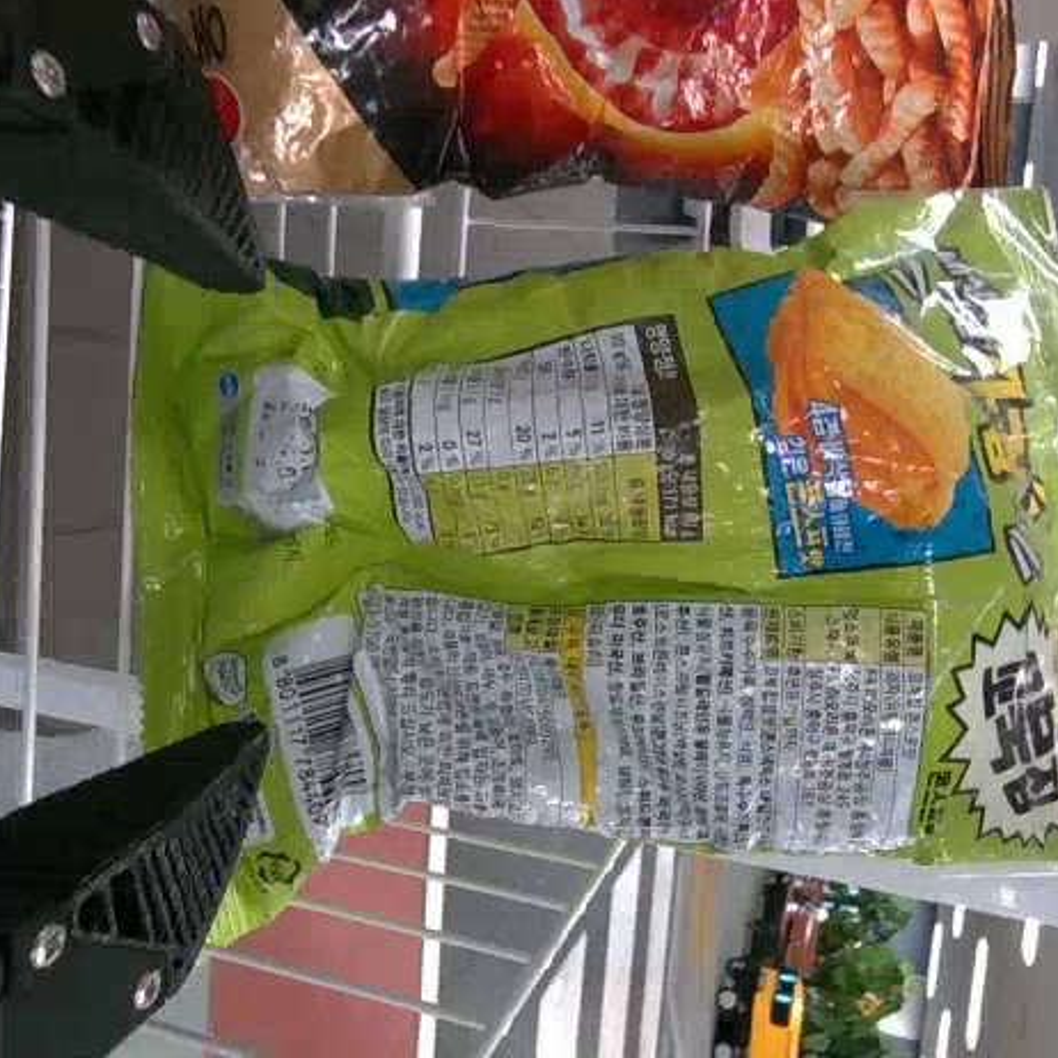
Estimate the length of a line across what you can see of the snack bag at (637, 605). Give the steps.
True size ≈ 13.2 cm
Opposite edges: (611, 262), (656, 838)
Size in the image = sqrt((656 - 611)^2 + (838 - 262)^2) = 578 px
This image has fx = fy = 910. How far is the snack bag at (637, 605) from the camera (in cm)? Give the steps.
Distance from the camera = focal length * true size / size in the image = 910 * 13.2 / 578 = 20.8 cm
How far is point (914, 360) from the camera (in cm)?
20.1
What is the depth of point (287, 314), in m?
0.20
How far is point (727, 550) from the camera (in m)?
0.20
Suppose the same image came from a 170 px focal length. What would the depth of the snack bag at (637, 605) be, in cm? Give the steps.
Distance from the camera = focal length * true size / size in the image = 170 * 13.2 / 578 = 3.9 cm
